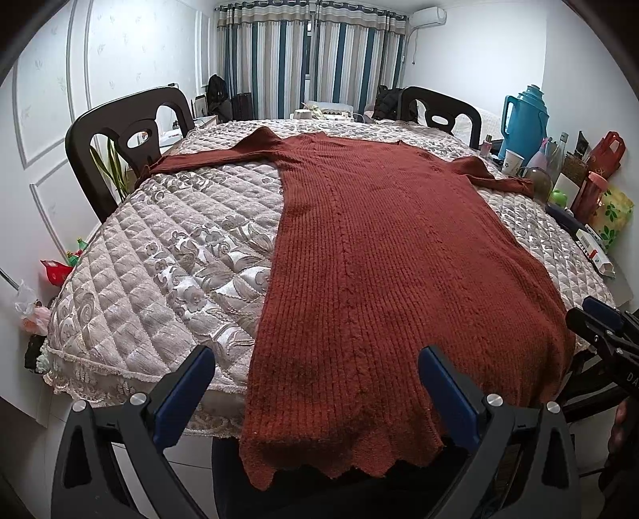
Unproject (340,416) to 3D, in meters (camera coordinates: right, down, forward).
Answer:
(0.013, 0.076, 0.116)

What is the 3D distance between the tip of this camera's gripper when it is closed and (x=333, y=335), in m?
0.02

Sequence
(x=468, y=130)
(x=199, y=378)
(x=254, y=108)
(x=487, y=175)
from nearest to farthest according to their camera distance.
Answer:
(x=199, y=378), (x=487, y=175), (x=468, y=130), (x=254, y=108)

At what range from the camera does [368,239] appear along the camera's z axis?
219 mm

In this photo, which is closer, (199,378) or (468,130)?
(199,378)

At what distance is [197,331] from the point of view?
0.15 metres

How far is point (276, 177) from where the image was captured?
0.32 metres

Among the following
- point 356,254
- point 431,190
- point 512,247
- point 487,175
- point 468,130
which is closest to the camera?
point 356,254

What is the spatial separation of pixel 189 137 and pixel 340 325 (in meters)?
0.64

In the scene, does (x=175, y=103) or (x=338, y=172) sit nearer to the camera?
(x=338, y=172)

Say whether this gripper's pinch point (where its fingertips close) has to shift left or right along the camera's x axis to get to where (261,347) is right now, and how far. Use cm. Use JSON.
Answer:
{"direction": "left", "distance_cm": 3.2}

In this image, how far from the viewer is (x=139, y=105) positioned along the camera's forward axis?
34.0cm

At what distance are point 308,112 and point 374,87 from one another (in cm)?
320.0

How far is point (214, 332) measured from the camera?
155 mm

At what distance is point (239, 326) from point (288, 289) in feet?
0.14

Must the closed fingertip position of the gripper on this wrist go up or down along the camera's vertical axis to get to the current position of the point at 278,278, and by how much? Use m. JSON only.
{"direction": "up", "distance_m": 0.032}

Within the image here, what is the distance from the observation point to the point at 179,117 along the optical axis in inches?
19.11

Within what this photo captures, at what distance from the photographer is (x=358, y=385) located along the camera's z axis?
127 mm

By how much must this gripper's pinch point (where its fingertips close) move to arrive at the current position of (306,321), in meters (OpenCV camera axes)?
(-0.005, -0.005, 0.024)

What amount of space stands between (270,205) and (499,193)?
0.47m

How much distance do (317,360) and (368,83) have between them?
469.1 centimetres

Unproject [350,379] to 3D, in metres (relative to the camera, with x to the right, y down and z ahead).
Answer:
(0.020, 0.060, 0.130)

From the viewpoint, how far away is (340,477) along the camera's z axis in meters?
0.10

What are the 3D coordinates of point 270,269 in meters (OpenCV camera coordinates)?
(-0.035, -0.004, 0.189)

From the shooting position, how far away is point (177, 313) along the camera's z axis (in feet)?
0.54

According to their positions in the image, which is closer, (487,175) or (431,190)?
(431,190)

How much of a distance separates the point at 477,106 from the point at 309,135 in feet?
8.79
